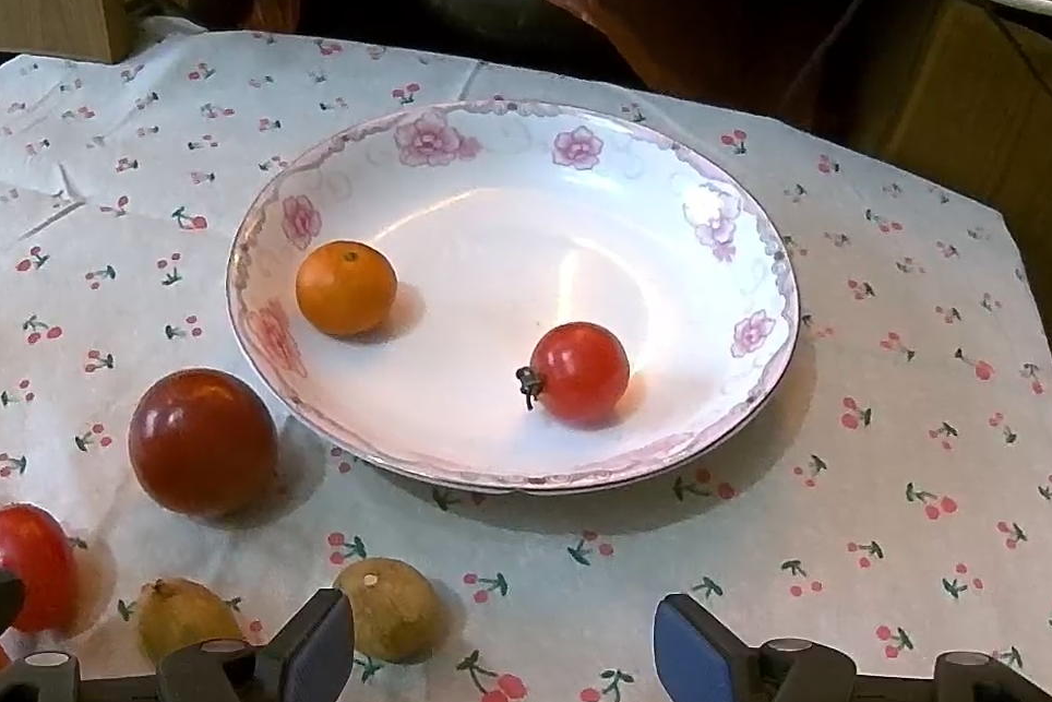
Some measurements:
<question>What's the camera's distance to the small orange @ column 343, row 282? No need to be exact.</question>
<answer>~24cm.</answer>
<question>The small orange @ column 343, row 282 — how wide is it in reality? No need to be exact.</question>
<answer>~3cm.</answer>
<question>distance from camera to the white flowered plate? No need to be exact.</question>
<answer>~30cm.</answer>
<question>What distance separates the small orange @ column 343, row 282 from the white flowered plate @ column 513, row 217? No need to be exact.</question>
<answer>~8cm.</answer>
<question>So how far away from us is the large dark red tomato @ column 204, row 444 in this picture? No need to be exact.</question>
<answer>~20cm.</answer>
